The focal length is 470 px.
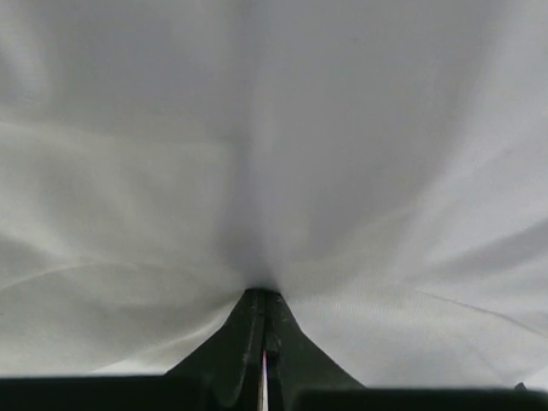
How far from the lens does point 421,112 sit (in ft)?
0.313

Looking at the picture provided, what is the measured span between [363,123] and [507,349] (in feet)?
0.335

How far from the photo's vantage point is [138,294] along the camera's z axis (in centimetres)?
13.6

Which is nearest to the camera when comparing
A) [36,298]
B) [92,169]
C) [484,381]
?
[92,169]

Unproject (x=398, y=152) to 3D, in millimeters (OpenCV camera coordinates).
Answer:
(26, -11, 102)

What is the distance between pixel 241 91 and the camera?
0.094m

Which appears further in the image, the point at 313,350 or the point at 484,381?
the point at 484,381

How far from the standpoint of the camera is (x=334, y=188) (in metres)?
0.108

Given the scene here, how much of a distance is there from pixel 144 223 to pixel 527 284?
0.106m

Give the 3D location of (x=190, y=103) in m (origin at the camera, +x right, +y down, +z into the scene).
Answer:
(-0.017, -0.020, 0.096)

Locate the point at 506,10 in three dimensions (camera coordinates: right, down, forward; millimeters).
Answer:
(40, -33, 83)

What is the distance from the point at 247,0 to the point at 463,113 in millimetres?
47

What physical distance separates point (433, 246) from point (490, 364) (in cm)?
6.4

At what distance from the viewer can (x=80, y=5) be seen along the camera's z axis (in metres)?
0.084

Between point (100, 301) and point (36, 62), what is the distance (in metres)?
0.072

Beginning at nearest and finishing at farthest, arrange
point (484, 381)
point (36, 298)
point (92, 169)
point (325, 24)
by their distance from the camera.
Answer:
point (325, 24), point (92, 169), point (36, 298), point (484, 381)

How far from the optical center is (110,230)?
0.122 meters

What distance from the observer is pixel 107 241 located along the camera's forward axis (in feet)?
0.409

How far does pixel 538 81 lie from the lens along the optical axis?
3.59 inches

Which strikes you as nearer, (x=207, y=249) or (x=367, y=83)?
(x=367, y=83)

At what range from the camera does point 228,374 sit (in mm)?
79

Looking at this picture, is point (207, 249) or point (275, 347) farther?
point (207, 249)

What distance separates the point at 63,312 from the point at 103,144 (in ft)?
0.203
